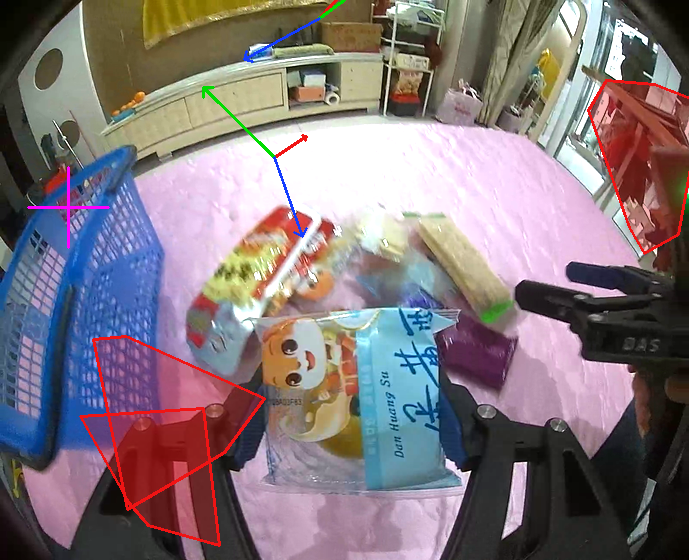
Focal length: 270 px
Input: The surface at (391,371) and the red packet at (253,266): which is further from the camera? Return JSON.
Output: {"value": "red packet at (253,266)"}
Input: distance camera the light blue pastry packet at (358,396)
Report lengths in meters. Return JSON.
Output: {"value_m": 0.090}
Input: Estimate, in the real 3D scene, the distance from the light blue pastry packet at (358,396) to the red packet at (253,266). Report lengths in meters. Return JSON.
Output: {"value_m": 0.126}
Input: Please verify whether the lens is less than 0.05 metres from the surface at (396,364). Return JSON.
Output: {"value": false}
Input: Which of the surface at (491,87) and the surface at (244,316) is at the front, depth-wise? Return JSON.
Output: {"value": "surface at (244,316)"}
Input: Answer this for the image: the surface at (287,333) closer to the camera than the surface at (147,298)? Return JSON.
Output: {"value": true}
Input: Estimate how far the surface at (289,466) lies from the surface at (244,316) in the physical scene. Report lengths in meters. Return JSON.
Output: {"value_m": 0.107}
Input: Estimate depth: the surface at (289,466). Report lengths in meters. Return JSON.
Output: {"value_m": 0.083}
